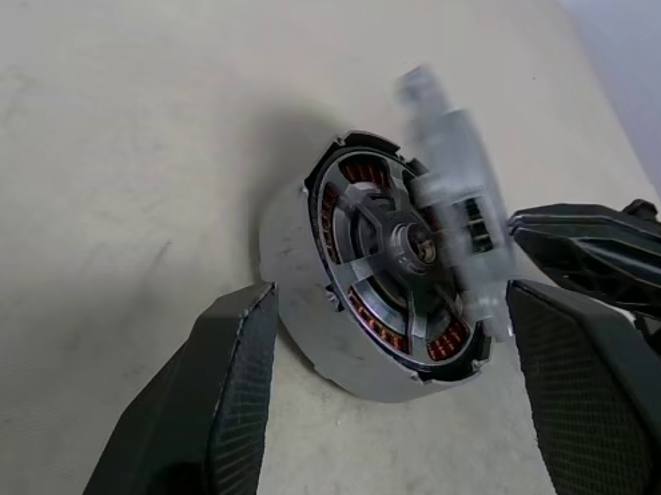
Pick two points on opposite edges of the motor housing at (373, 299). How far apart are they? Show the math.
Actual span ≈ 7.6 cm
Endpoints: (319, 160), (412, 399)
Apparent span = √((412 - 319)² + (399 - 160)²) = 256 px
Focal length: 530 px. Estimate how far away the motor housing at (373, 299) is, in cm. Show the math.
Depth = focal length × actual span / apparent span = 530 × 7.6 / 256 = 15.7 cm
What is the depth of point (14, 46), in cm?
13.8
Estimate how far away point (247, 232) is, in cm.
16.5
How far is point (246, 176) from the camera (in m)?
0.174
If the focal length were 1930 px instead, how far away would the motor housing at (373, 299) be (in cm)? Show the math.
Depth = focal length × actual span / apparent span = 1930 × 7.6 / 256 = 57.3 cm
